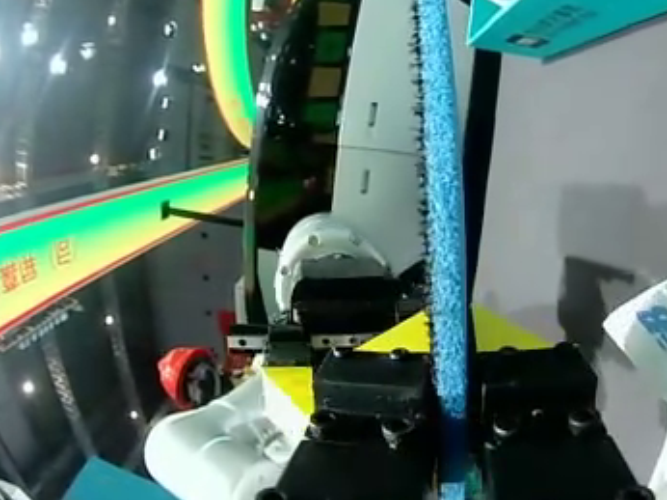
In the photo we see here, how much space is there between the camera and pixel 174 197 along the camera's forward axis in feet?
21.906

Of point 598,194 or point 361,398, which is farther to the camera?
point 598,194

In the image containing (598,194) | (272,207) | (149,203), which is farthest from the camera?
(149,203)

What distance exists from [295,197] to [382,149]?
685 millimetres

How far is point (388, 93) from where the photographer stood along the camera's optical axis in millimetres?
2444

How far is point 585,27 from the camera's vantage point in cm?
35.2

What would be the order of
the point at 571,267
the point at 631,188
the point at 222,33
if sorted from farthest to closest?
the point at 222,33 > the point at 571,267 > the point at 631,188

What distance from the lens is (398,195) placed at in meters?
2.615

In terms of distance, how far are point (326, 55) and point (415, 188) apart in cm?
105.9

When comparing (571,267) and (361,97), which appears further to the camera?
(361,97)

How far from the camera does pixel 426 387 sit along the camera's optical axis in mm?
82

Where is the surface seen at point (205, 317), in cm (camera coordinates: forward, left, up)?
(696.1, 230.0, -124.3)

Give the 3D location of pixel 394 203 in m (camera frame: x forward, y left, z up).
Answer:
(2.631, -0.395, 0.302)

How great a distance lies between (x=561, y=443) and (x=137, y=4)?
686.0cm

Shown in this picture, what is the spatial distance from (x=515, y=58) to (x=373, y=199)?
1.943 m

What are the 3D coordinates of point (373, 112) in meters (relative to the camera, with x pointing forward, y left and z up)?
(2.491, -0.235, 0.865)

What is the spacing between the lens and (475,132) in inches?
96.84

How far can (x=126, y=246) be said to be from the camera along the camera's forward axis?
6009mm

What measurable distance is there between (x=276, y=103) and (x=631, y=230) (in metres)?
2.583

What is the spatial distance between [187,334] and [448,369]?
7.637 meters

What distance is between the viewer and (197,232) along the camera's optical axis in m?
6.582

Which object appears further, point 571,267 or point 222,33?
point 222,33

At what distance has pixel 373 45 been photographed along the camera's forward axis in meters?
2.369
